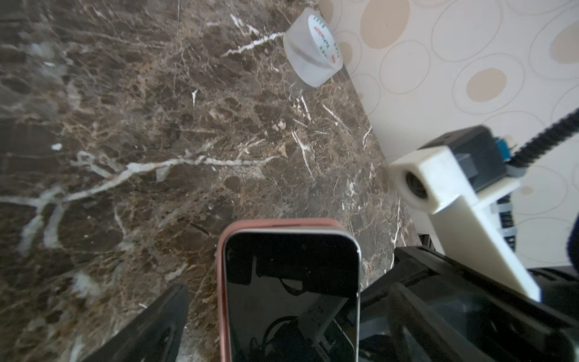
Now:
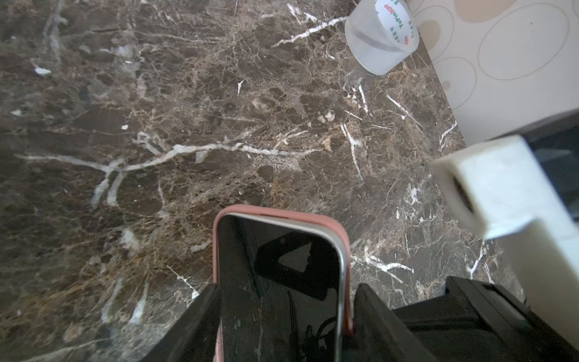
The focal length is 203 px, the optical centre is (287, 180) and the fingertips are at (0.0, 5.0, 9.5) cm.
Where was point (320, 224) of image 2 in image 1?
[329, 225]
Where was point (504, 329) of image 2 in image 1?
[443, 270]
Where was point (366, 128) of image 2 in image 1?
[311, 134]
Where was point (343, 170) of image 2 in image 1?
[299, 173]
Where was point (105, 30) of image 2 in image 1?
[8, 20]
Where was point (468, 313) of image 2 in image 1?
[421, 267]
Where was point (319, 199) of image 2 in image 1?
[283, 202]
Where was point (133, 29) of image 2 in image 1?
[50, 22]
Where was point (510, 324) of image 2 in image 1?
[443, 266]
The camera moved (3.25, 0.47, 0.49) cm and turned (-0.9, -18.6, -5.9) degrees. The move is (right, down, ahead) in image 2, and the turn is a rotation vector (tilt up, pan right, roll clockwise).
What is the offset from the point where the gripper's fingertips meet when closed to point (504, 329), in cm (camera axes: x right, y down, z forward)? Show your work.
In image 1: (443, 270)
Lens distortion: small
Corrected for the turn = (443, 270) rotated by (0.9, 18.6, 5.9) degrees = (570, 328)
Parallax in x = 570 - 504 = 66 px
Pixels from centre = 570 - 287 = 283 px
Depth = (focal length * move right - pixels from centre * move ahead) / parallax = (203 * 3.25 - 283 * 0.49) / 66 = (659.75 - 138.67) / 66 = 521.08 / 66 = 7.9 cm
Right of the camera: about 8.5 cm
Down from the camera: about 5.5 cm
Offset = (right, down, depth) - fingertips = (8.5, 5.5, 7.9) - (0.0, 5.0, 9.5) = (8.5, 0.5, -1.6) cm
Is that point where the fingertips would close? no
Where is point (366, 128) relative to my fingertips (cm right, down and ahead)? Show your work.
In image 1: (311, 134)
Lens distortion: small
Corrected for the turn = (311, 134) rotated by (0.9, 18.6, 5.9) degrees = (389, 132)
Parallax in x = 389 - 366 = 23 px
Pixels from centre = 389 - 287 = 102 px
Depth = (focal length * move right - pixels from centre * move ahead) / parallax = (203 * 3.25 - 102 * 0.49) / 23 = (659.75 - 49.98) / 23 = 609.77 / 23 = 26.5 cm
Right of the camera: about 10.4 cm
Down from the camera: about -6.4 cm
Offset = (right, down, depth) - fingertips = (10.4, -6.4, 26.5) - (0.0, 5.0, 9.5) = (10.4, -11.4, 17.0) cm
Is that point where the fingertips would close? no
